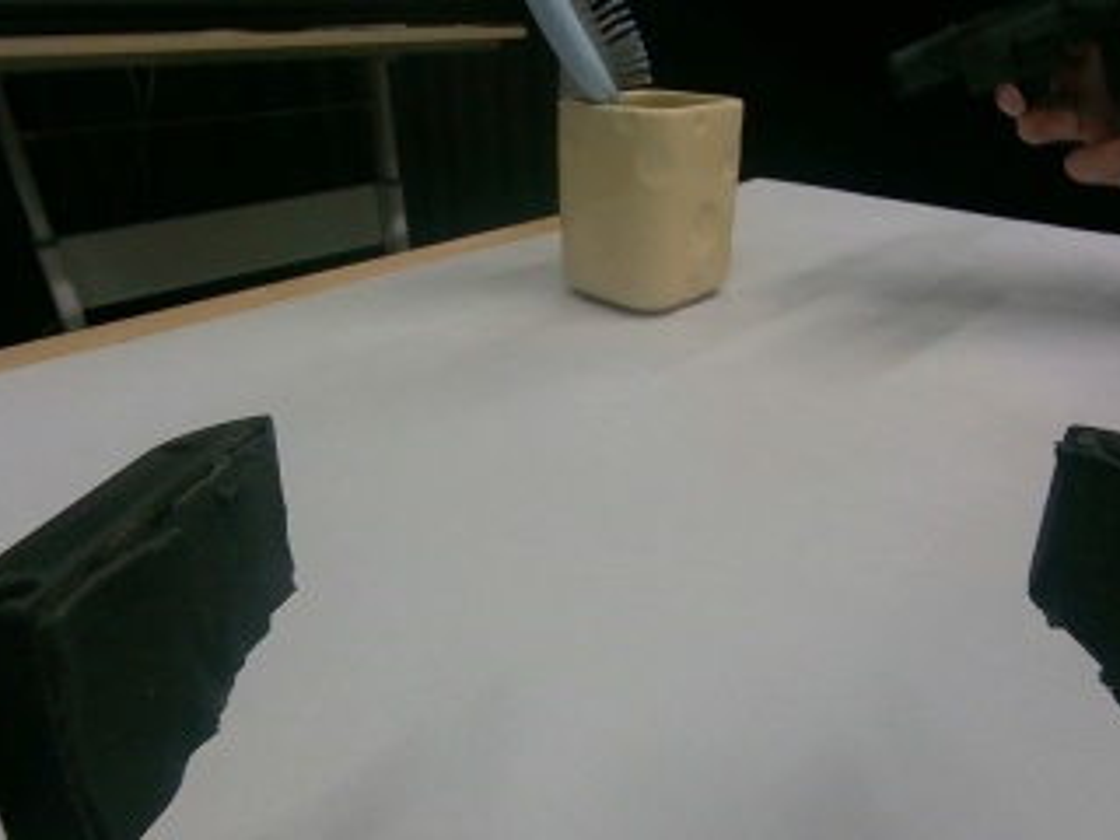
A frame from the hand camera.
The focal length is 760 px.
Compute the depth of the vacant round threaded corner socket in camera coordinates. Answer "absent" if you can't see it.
absent
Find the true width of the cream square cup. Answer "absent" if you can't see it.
97 mm
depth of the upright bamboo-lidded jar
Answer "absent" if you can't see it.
absent
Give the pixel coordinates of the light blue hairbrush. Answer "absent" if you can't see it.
<589, 40>
